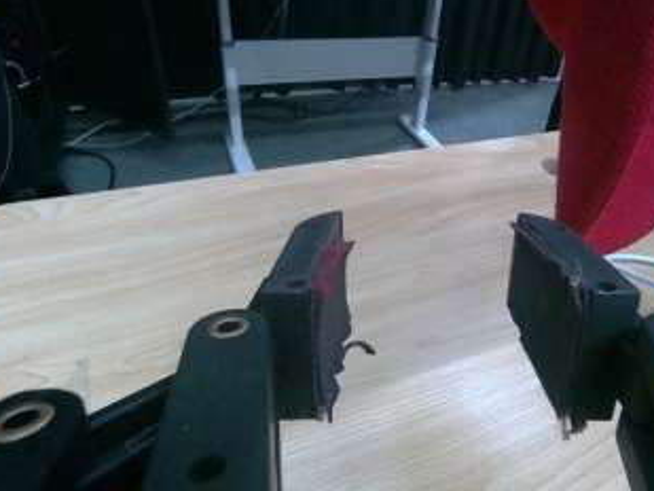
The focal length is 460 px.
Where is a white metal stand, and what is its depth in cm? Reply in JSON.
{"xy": [261, 62], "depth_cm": 154.1}
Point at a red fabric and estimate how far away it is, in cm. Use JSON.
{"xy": [623, 28], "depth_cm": 10.6}
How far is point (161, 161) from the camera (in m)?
1.585
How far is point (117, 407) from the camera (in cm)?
6.3
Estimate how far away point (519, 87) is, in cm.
259.8
